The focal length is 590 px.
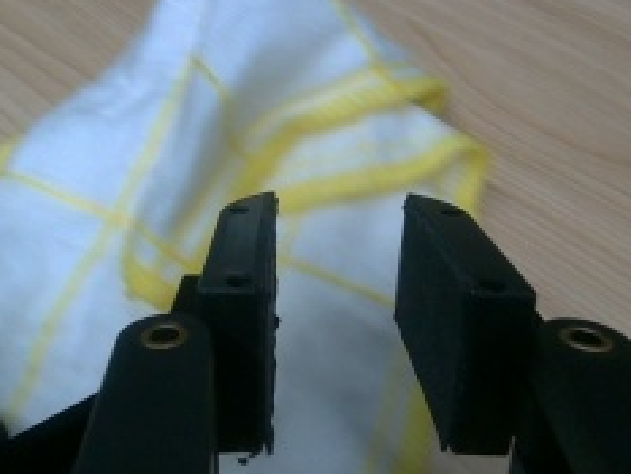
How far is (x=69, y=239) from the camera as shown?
0.141 m

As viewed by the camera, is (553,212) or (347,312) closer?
(347,312)

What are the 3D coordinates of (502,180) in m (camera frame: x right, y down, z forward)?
(0.057, -0.017, 0.183)

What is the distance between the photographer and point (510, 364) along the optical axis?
0.244 ft

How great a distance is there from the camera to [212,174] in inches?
5.54

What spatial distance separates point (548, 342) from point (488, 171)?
0.398ft

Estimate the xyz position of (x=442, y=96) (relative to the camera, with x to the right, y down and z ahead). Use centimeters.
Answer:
(4.1, -4.5, 19.0)

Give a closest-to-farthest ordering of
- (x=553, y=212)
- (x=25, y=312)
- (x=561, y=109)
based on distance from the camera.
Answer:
(x=25, y=312) < (x=553, y=212) < (x=561, y=109)

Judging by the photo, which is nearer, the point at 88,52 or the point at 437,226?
the point at 437,226

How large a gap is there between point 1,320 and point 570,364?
0.379 ft

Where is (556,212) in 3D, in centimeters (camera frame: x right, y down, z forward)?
(7.0, -0.7, 17.7)

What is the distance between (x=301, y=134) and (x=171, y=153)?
0.111ft

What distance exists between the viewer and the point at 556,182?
0.183 meters

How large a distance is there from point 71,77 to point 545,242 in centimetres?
16.7

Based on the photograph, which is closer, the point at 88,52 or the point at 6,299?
the point at 6,299

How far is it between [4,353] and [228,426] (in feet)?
0.244

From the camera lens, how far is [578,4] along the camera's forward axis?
228 millimetres

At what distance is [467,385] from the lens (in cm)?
7.6

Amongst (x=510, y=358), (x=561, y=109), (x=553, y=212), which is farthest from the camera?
(x=561, y=109)

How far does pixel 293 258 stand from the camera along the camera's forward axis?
132 millimetres

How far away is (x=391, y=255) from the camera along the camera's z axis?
0.135m

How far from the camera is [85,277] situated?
0.130 meters
